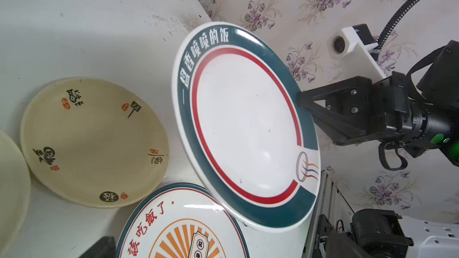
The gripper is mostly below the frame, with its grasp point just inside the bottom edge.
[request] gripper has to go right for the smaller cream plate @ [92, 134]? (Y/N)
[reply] N
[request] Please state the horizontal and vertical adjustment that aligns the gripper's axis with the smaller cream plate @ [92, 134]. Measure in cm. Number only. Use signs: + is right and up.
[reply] [-14.8, -3.7]
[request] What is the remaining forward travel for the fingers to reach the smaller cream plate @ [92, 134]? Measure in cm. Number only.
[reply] 15.9
